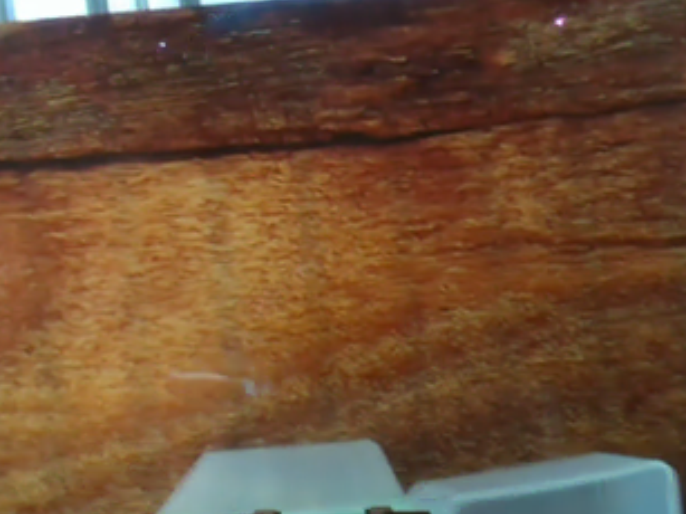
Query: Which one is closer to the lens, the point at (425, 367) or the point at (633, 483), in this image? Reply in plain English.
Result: The point at (633, 483) is closer.
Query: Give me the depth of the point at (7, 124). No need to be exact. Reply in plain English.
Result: That's 44 cm.
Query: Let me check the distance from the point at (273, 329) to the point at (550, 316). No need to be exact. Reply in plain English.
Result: I get 12 cm.
